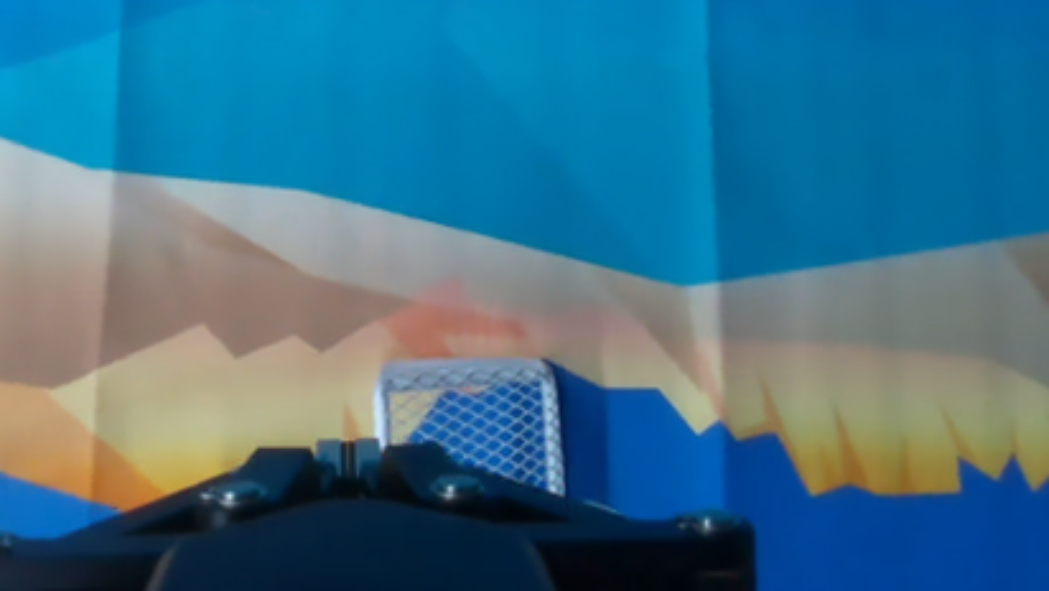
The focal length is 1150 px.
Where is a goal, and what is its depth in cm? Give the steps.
Pixel: (469, 419)
Endpoints: (378, 426), (558, 426)
Span in the image = 558 - 378 = 180 px
Real span ≈ 6.3 cm
Depth = focal length × real span / span in the image = 1150 × 6.3 / 180 = 40.2 cm
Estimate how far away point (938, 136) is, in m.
0.414
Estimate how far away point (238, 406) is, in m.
0.401
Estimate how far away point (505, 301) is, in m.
0.407
